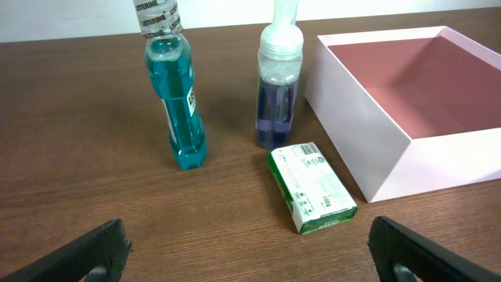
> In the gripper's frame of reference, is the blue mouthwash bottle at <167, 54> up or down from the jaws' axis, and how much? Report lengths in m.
0.047m up.
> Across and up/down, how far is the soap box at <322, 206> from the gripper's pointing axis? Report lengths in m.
0.064m to the right, 0.079m down.
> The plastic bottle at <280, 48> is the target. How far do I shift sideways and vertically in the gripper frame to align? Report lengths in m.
0.027m to the right, 0.047m up.
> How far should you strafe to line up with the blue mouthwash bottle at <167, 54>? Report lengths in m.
0.064m to the left.
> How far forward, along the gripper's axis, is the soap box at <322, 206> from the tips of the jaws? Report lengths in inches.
About 4.2in.
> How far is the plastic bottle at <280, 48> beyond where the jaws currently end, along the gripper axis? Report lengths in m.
About 0.177m.
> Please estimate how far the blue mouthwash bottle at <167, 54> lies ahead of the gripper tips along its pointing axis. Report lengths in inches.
About 5.2in.
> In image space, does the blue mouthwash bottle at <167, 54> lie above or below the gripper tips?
Above.
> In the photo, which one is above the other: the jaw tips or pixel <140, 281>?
The jaw tips.
